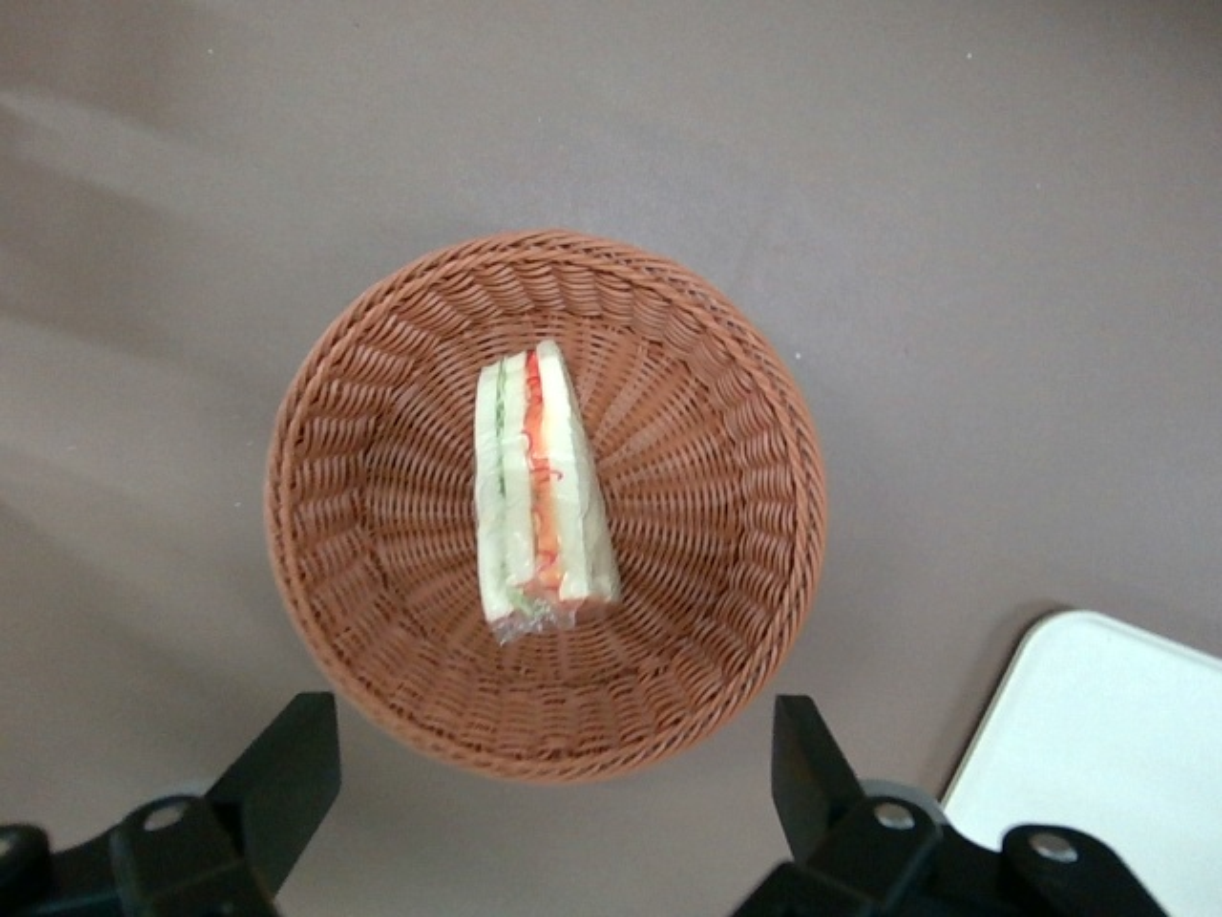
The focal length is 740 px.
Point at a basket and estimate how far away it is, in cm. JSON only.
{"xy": [707, 572], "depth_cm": 42.8}
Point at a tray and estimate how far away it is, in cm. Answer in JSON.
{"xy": [1108, 747], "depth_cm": 45.0}
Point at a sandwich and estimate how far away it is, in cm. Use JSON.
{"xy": [539, 495], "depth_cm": 33.3}
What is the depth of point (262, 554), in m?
0.448
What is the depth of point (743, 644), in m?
0.400
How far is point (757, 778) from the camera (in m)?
0.461
